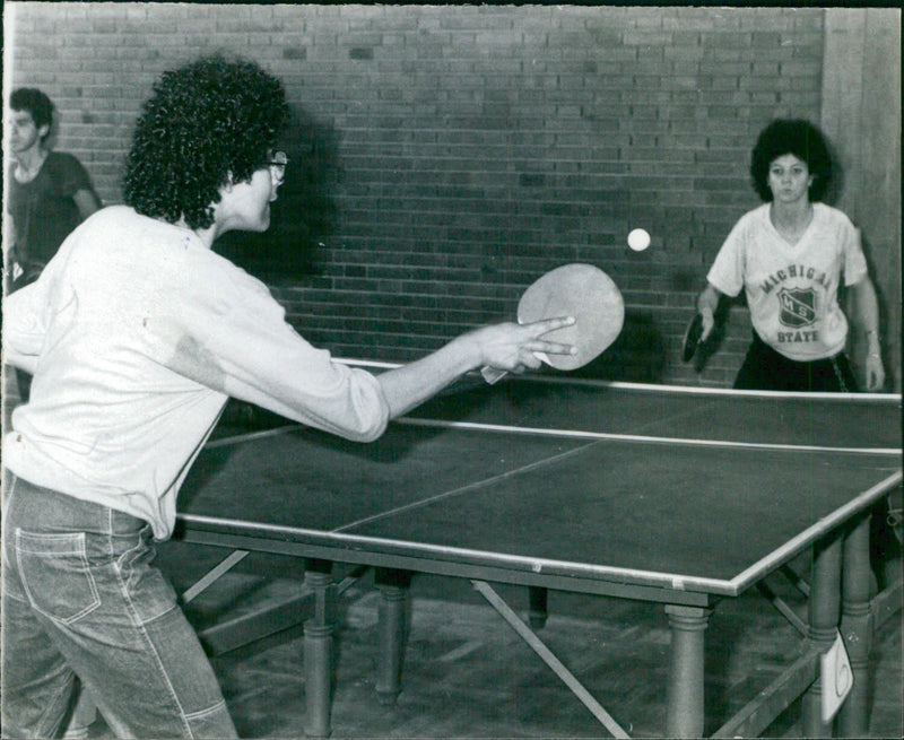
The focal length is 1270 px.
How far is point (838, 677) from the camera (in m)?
3.172
